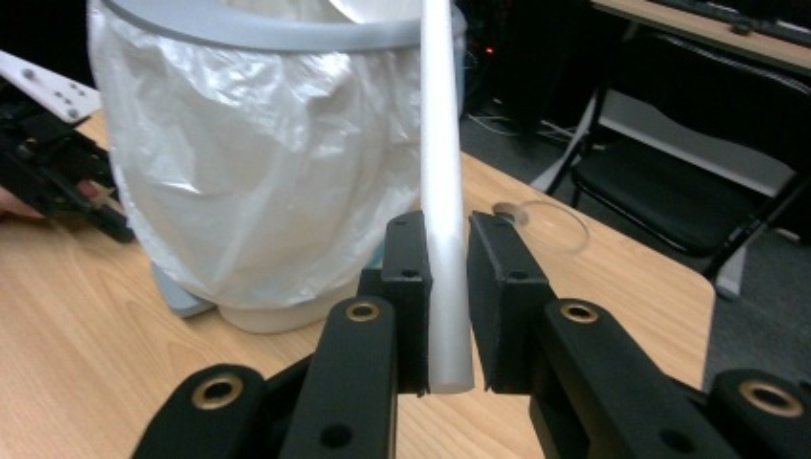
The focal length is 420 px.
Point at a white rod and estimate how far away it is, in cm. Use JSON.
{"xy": [448, 327], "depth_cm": 9.2}
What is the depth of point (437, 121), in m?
0.14
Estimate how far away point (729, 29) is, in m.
1.19
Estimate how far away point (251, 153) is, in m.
0.20
